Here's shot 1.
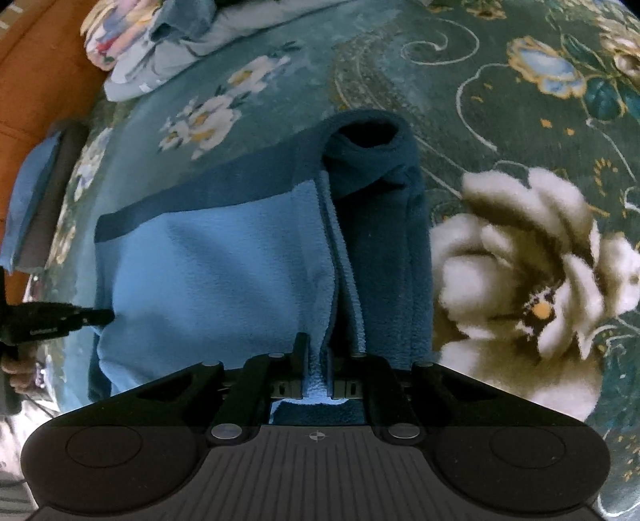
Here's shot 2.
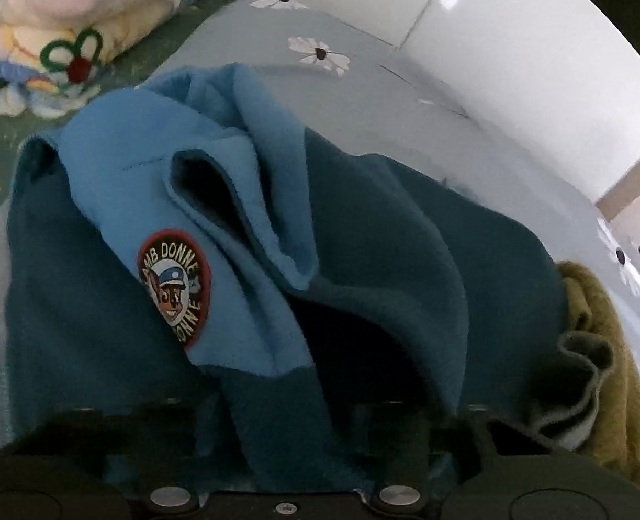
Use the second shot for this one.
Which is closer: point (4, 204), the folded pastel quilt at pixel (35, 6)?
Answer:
point (4, 204)
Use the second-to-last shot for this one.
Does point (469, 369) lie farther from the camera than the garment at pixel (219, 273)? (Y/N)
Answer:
N
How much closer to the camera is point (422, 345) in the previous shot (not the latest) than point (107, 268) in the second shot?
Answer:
5.3 cm
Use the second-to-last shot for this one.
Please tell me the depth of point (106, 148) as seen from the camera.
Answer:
around 50.5 cm
